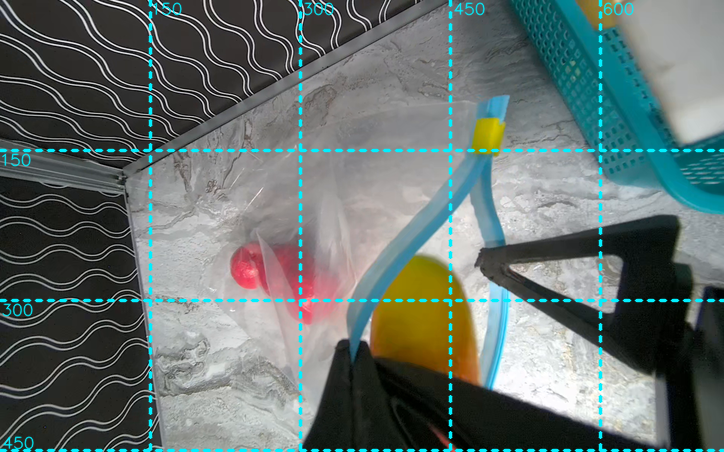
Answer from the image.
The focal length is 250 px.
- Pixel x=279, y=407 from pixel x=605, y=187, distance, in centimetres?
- 47.4 cm
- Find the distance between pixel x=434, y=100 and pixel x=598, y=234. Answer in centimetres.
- 27.0 cm
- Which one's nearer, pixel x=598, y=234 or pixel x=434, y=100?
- pixel x=598, y=234
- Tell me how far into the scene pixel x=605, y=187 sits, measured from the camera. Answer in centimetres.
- 28.2 cm
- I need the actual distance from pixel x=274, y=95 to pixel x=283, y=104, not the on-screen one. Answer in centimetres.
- 3.1 cm
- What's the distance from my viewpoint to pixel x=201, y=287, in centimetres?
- 39.5 cm
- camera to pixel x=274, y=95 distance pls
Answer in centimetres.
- 41.3 cm
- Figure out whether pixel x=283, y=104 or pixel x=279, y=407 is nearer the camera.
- pixel x=279, y=407
